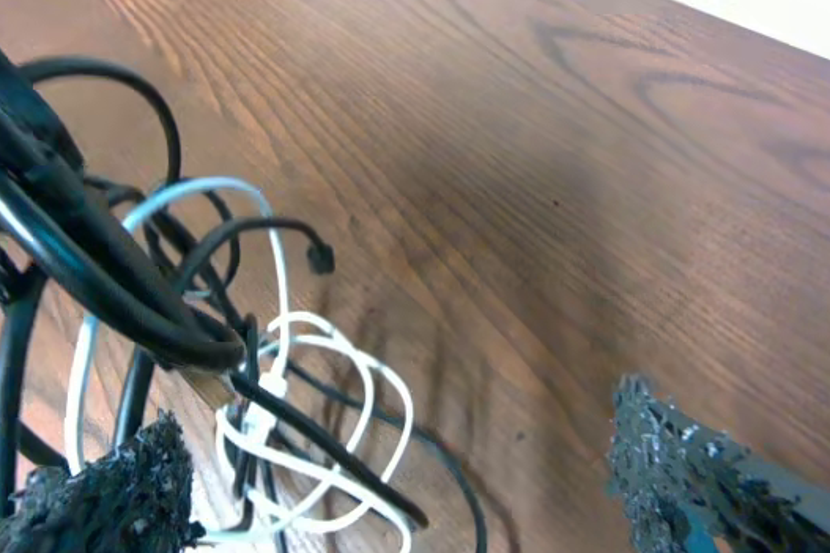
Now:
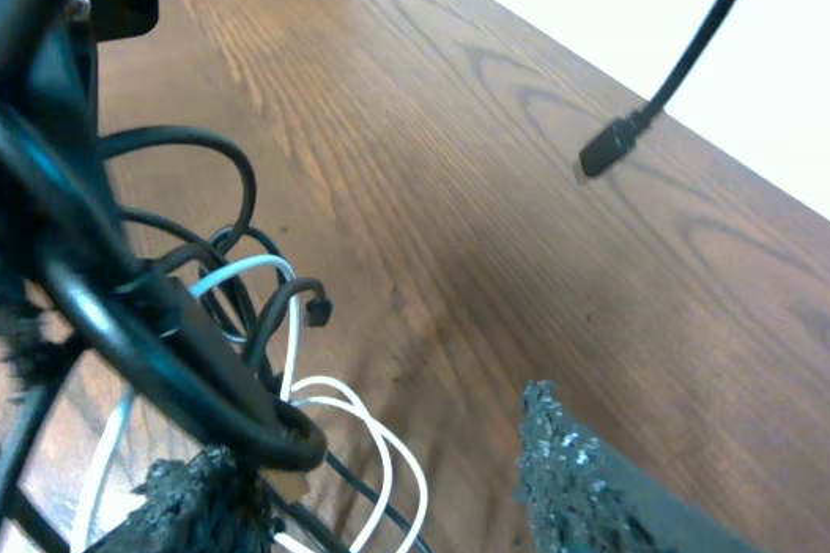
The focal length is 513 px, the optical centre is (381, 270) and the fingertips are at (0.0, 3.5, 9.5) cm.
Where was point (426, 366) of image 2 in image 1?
[398, 289]
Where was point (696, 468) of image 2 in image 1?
[687, 324]
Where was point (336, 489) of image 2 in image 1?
[321, 410]
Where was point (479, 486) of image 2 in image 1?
[465, 389]
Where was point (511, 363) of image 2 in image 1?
[484, 265]
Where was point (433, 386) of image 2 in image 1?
[410, 307]
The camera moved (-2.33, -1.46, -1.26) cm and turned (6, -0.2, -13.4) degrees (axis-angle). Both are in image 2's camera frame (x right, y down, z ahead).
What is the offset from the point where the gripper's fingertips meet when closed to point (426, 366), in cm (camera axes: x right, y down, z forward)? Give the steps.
Same point in image 1: (398, 289)
Lens distortion: small
Without the rotation = (398, 289) rotated by (-6, 0.2, 13.4) degrees = (389, 346)
Disparity in x = 389 - 426 = -37 px
Pixels from centre = 389 - 381 = 8 px
Depth = (focal length * move right - pixels from centre * move ahead) / disparity = (513 * (-2.33) - 8 * (-1.26)) / (-37) = (-1195.29 - (-10.08)) / (-37) = -1185.21 / (-37) = 32.0 cm
Right of the camera = (x - centre x) * depth / focal length = (426 - 381) * 32.0 / 513 = 2.8 cm
Down from the camera = (y - centre y) * depth / focal length = (366 - 270) * 32.0 / 513 = 6.0 cm
Offset = (right, down, depth) - fingertips = (2.8, 6.0, 32.0) - (0.0, 3.5, 9.5) = (2.8, 2.5, 22.5) cm
Between the fingers? no
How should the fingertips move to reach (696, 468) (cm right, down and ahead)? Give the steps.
Same point in image 1: (687, 324)
Lens distortion: small, but the shift is too small to rely on once the turn is undone
Depth ≈ 28.3 cm
Right of the camera ≈ 17.6 cm
Down from the camera ≈ 11.1 cm
Offset = (right, down, depth) - fingertips = (17.6, 11.1, 28.3) - (0.0, 3.5, 9.5) = (17.6, 7.6, 18.8) cm
Between the fingers? no
